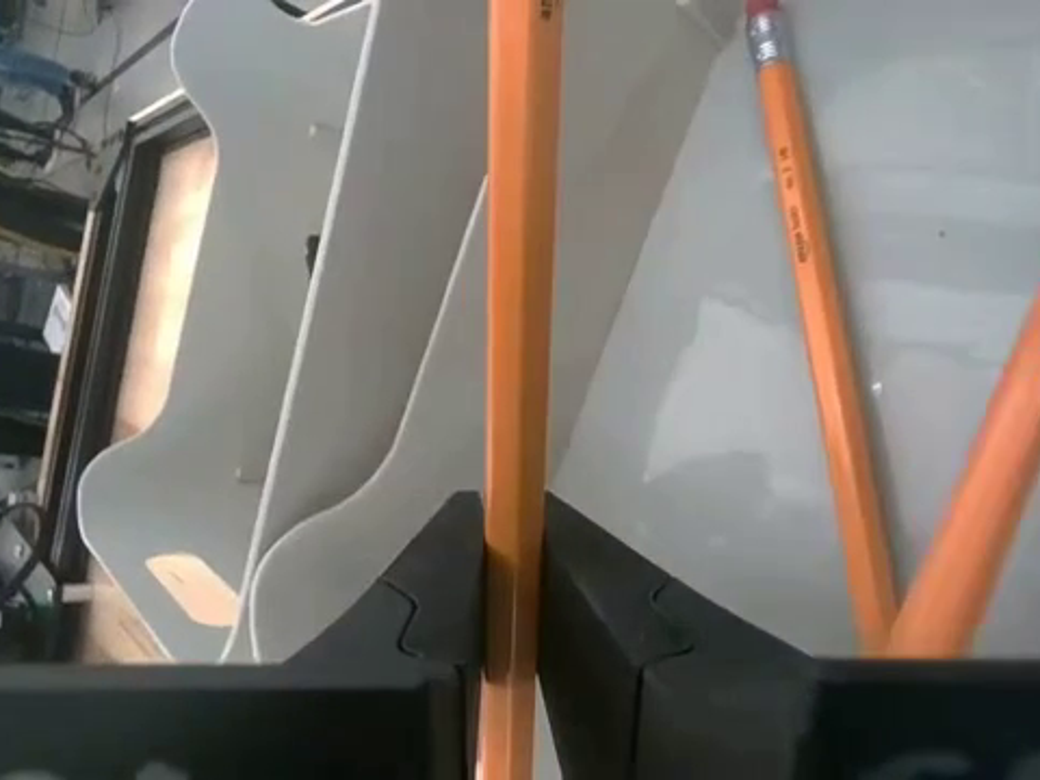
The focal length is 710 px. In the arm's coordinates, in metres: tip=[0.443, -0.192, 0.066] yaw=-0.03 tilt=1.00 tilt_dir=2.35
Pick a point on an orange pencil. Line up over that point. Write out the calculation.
Orange pencil: pixel (954, 586)
Where the gripper would land: (730, 535)
Gap right in the picture ≈ 0.046 m
Gap up in the picture ≈ -0.011 m
Picture right, in the arm's axes = (cos(yaw), sin(yaw)) = (cos(-0.03), sin(-0.03)) = (1.000, -0.030)
Picture up, in the arm's axes = (-sin(yaw), cos(yaw)) = (0.030, 1.000)
Move = gap right × picture right + gap up × picture up = 0.046 × (1.000, -0.030) + (-0.011) × (0.030, 1.000) = (0.046, -0.012) m
Target = tip + move = (0.443, -0.192) + (0.046, -0.012) = (0.489, -0.204) m
Length of the move = √(0.046² + (-0.012)²) = 0.048 m
Lined up to begin with (within 0.02 m)? 0.048 ≥ 0.02, so no
